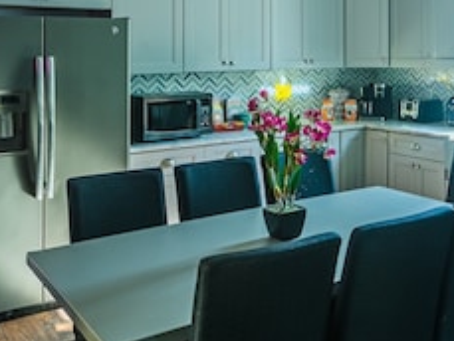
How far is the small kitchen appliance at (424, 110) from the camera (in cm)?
598.0
